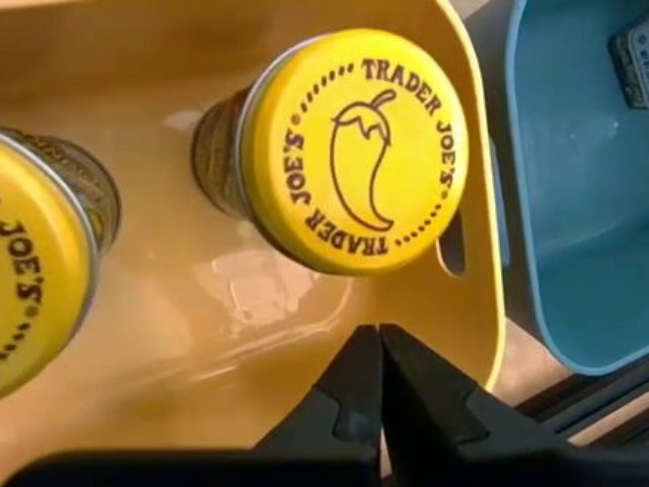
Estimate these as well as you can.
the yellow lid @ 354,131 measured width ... 0.048 metres
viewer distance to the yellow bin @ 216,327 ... 0.206 metres
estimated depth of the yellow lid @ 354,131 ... 0.094 metres
